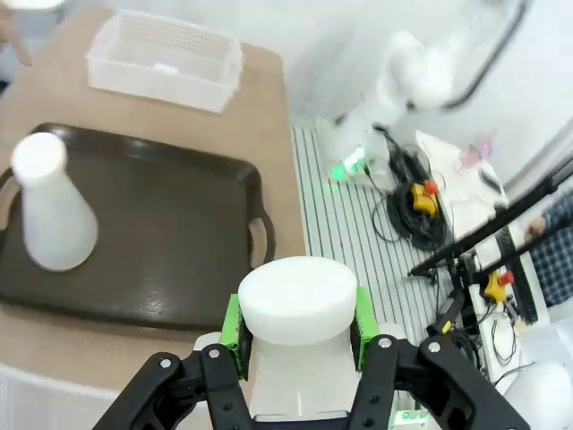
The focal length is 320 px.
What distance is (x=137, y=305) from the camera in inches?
14.47

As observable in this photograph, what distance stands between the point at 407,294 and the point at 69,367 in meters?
0.739

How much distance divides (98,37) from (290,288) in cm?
61.6

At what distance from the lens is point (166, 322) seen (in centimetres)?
37.4

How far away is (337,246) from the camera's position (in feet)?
2.449

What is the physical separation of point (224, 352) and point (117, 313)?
12.49 inches

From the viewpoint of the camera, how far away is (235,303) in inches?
5.42

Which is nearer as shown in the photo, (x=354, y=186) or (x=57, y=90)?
(x=57, y=90)

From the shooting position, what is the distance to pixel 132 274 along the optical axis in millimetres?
385

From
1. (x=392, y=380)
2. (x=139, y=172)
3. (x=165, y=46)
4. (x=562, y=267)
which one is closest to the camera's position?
(x=392, y=380)

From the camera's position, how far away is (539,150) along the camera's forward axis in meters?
1.881

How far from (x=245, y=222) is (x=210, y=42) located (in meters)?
0.442

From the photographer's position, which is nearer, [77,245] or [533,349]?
[77,245]

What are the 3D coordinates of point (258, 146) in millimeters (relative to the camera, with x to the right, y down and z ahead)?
(-53, -137, 602)

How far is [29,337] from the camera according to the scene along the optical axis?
284 mm

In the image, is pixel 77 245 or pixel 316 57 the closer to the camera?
pixel 77 245

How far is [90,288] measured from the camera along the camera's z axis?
1.148 feet

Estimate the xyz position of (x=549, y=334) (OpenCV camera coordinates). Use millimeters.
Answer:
(780, 342, 687)

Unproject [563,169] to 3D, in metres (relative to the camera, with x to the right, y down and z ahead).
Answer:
(0.546, -0.097, 0.464)

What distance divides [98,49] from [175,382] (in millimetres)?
625

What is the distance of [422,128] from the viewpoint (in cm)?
176.9

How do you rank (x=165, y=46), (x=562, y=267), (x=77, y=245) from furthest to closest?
(x=562, y=267), (x=165, y=46), (x=77, y=245)

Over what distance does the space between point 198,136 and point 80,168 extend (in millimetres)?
217
